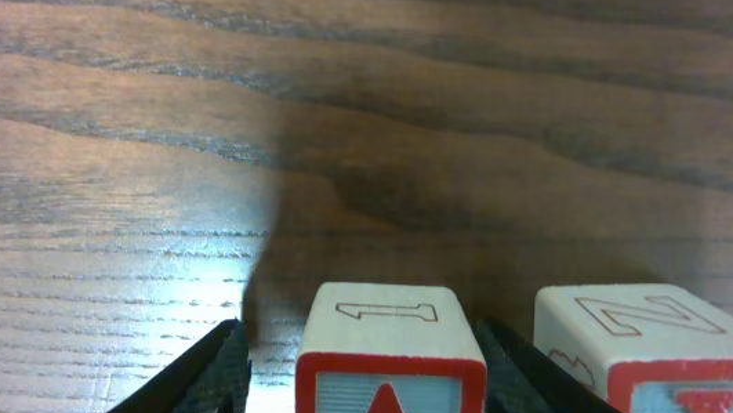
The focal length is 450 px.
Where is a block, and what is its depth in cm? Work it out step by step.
Position in the image: (391, 359)
Edge pixels: (297, 361), (483, 361)
Size in the image = 483 − 297 = 186 px
True size ≈ 2.9 cm
Distance = focal length × true size ÷ size in the image = 450 × 2.9 ÷ 186 = 7.0 cm
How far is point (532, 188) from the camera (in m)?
0.094
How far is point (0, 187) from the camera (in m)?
0.099
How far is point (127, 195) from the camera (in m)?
0.098
